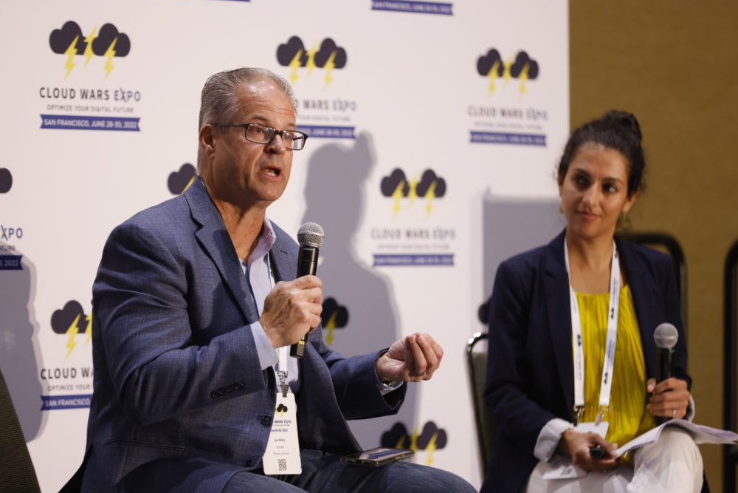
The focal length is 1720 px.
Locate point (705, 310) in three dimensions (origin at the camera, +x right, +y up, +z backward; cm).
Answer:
(217, -41, -1107)

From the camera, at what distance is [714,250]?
1115 centimetres

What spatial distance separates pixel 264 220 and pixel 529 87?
381cm

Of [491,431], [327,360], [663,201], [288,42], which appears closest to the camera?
[327,360]

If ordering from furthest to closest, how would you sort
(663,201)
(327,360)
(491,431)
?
(663,201)
(491,431)
(327,360)

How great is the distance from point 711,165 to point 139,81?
4.91 m

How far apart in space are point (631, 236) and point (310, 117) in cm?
198

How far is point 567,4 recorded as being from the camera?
9389 millimetres

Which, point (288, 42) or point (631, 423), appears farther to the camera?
point (288, 42)

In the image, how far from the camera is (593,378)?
6256 mm

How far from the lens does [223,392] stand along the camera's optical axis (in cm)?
426

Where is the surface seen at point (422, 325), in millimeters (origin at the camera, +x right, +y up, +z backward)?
(258, -381, -8281)

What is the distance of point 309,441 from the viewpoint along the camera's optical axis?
5133mm

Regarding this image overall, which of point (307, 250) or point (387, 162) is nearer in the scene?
point (307, 250)

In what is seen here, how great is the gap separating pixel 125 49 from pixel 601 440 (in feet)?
9.37

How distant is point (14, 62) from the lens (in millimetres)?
6972

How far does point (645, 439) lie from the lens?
5576 millimetres

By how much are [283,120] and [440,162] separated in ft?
11.2

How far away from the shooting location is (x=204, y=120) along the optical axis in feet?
17.1

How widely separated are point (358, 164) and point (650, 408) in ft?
8.14

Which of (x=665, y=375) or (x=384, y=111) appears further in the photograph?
(x=384, y=111)

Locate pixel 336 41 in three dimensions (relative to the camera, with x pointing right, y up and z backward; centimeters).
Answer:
(-15, 97, -809)

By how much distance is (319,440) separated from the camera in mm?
5125
